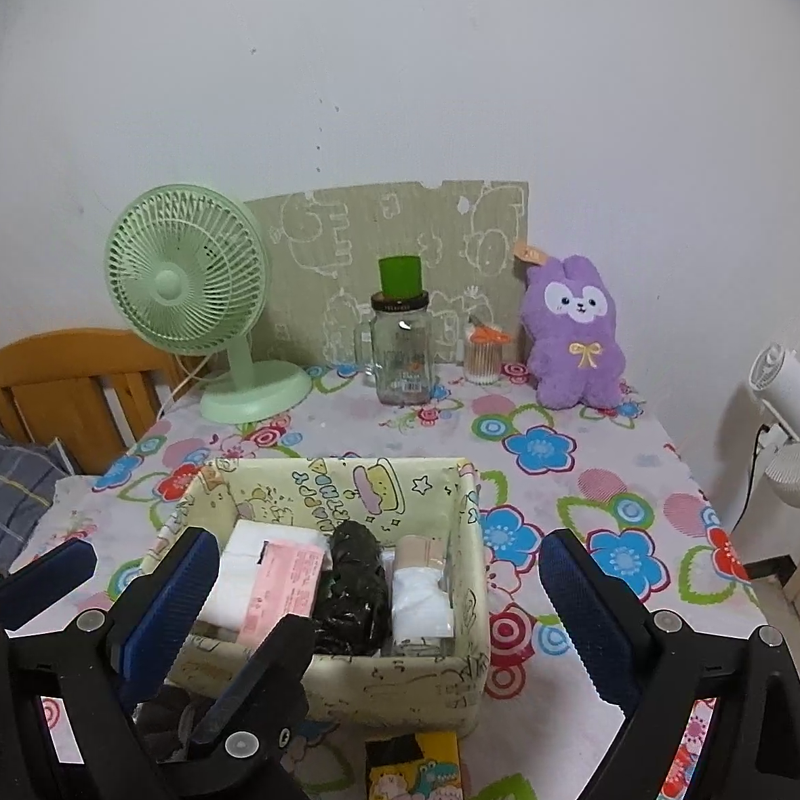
Question: To slide the green desk fan away from the purple plush toy, which way do I push it, left or right, from the camera's view? Answer in JSON.
Answer: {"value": "left"}

Question: If I tell someone to run a cable straight from the camera to one object, which needs more cable, the purple plush toy or the yellow cartoon tissue pack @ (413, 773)? Answer in JSON.
Answer: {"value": "the purple plush toy"}

Question: Suppose the purple plush toy and the yellow cartoon tissue pack were shifted, keeping their distances from the camera, so it looked straight through both. Which would be in front, the purple plush toy or the yellow cartoon tissue pack? Answer in JSON.
Answer: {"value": "the yellow cartoon tissue pack"}

Question: Would it be wrong to say the green desk fan is in the left half of the picture? Answer in JSON.
Answer: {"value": "no"}

Question: If the robot must push one through a tight opening, which is the safer choice, the green lid or the purple plush toy? Answer in JSON.
Answer: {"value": "the green lid"}

Question: If a zoomed-in crop is centered on the green lid and I want it on the purple plush toy instead, which way do I slide the crop, left or right? Answer in JSON.
Answer: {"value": "right"}

